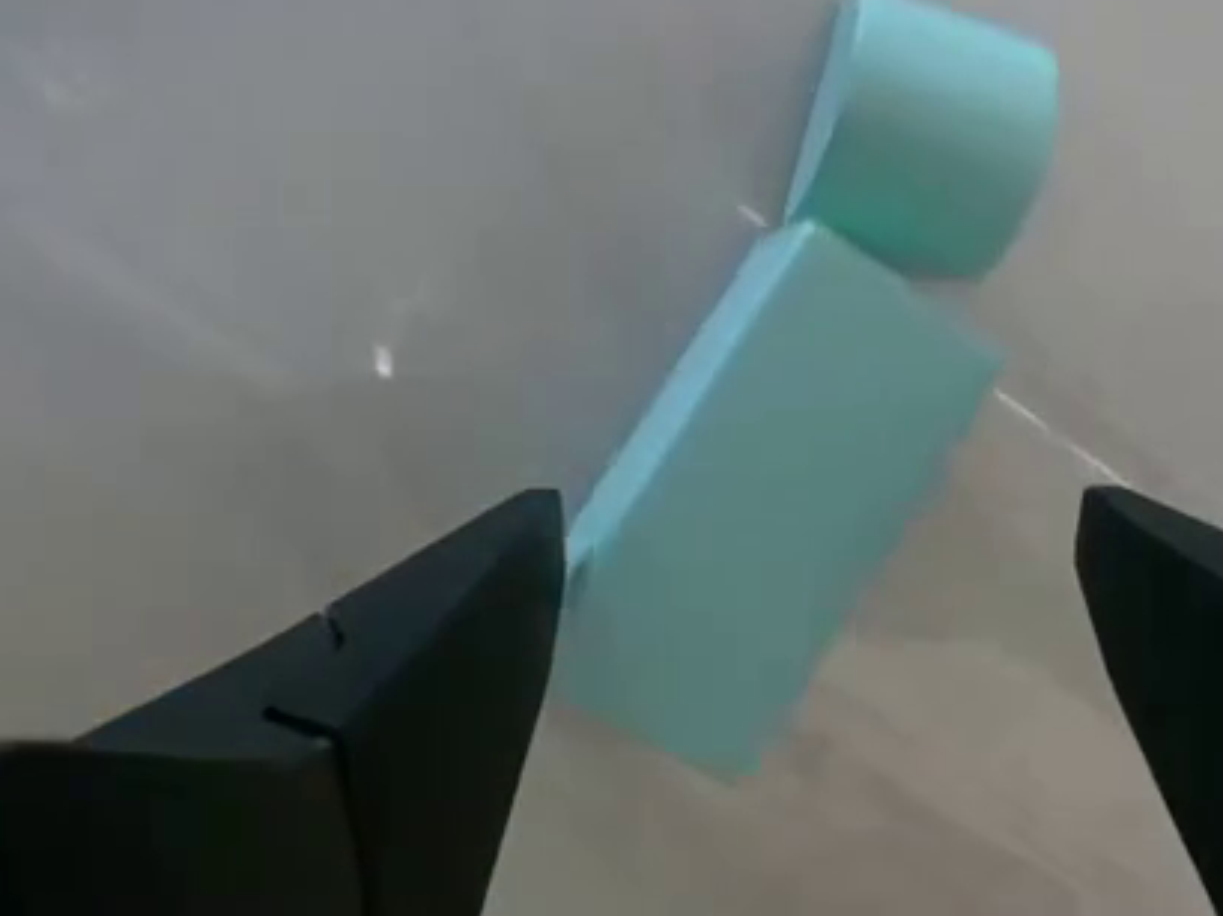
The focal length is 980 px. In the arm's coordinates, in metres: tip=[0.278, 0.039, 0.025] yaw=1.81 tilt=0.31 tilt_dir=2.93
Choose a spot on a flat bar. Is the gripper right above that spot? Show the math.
Flat bar: pixel (762, 517)
Spot straight below the gripper: (818, 504)
Error right in the picture ≈ -0.008 m
Error up in the picture ≈ -0.002 m
Picture right, in the arm's axes = (cos(yaw), sin(yaw)) = (cos(1.81), sin(1.81)) = (-0.237, 0.972)
Picture up, in the arm's axes = (-sin(yaw), cos(yaw)) = (-0.972, -0.237)
Move = error right · picture right + error up · picture up = -0.008 · (-0.237, 0.972) + (-0.002) · (-0.972, -0.237) = (0.004, -0.007) m
Goal = tip + move = (0.278, 0.039) + (0.004, -0.007) = (0.282, 0.032) m
Distance to move = √(0.004² + (-0.007)²) = 0.008 m
Lined up (within 0.02 m)? 0.008 < 0.02, so yes
